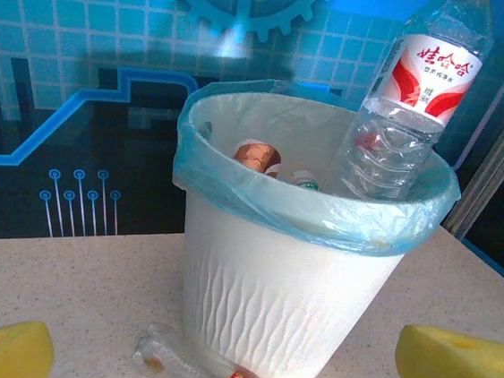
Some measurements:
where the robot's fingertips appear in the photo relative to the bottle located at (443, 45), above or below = Below
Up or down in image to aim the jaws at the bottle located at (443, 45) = Up
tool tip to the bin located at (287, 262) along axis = 17.0 cm
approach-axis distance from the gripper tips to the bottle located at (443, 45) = 19.3 cm
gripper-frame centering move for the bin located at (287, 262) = Right: 5.3 cm, then down: 9.1 cm
